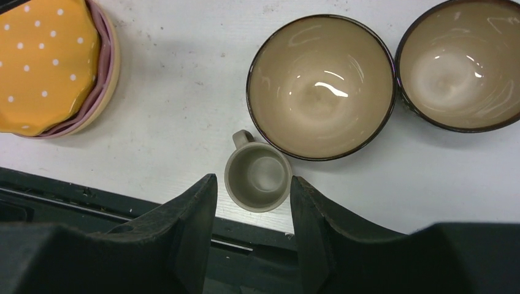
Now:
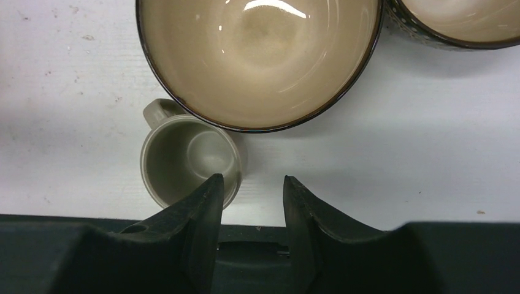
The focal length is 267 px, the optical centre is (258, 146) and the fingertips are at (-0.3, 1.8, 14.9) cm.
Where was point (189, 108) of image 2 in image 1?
[266, 137]
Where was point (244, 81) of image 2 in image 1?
[299, 127]
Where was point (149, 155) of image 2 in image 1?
[231, 168]
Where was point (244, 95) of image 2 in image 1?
[298, 136]
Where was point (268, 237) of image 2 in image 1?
[295, 245]
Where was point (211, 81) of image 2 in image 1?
[279, 123]
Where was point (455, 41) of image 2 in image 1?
[440, 125]
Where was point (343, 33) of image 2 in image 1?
[370, 108]
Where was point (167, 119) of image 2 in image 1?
[248, 143]
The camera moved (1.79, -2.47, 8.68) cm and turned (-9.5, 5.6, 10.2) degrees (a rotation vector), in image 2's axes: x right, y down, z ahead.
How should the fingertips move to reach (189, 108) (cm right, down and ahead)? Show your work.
Match in image 1: (266, 137)
Lens distortion: small
Corrected for the turn = (266, 137) rotated by (9.5, -5.6, -10.2) degrees = (234, 93)
Disparity in x = 234 - 189 = 45 px
Pixels from centre = 234 - 258 = -24 px
Depth = (focal length · move right - pixels from centre · move ahead) / disparity = (267 · 1.79 - (-24) · 8.68) / 45 = (477.93 - (-208.32)) / 45 = 686.25 / 45 = 15.2 cm
Right of the camera = (x - centre x) · depth / focal length = (189 - 258) · 15.2 / 267 = -3.9 cm
Down from the camera = (y - centre y) · depth / focal length = (108 - 146) · 15.2 / 267 = -2.2 cm
From the fingertips = (right, down, depth) - fingertips = (-3.9, -2.2, 15.2) - (-0.3, 1.8, 14.9) = (-3.6, -4.0, 0.3) cm
Would closing now pinch that exact spot? no
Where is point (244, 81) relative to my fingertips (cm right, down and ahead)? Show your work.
Match in image 1: (299, 127)
Lens distortion: small
Corrected for the turn = (299, 127) rotated by (9.5, -5.6, -10.2) degrees = (265, 77)
Disparity in x = 265 - 244 = 21 px
Pixels from centre = 265 - 258 = 7 px
Depth = (focal length · move right - pixels from centre · move ahead) / disparity = (267 · 1.79 - 7 · 8.68) / 21 = (477.93 - 60.76) / 21 = 417.17 / 21 = 19.9 cm
Right of the camera = (x - centre x) · depth / focal length = (244 - 258) · 19.9 / 267 = -1.0 cm
Down from the camera = (y - centre y) · depth / focal length = (81 - 146) · 19.9 / 267 = -4.8 cm
From the fingertips = (right, down, depth) - fingertips = (-1.0, -4.8, 19.9) - (-0.3, 1.8, 14.9) = (-0.7, -6.6, 5.0) cm
Would closing now pinch that exact spot? no
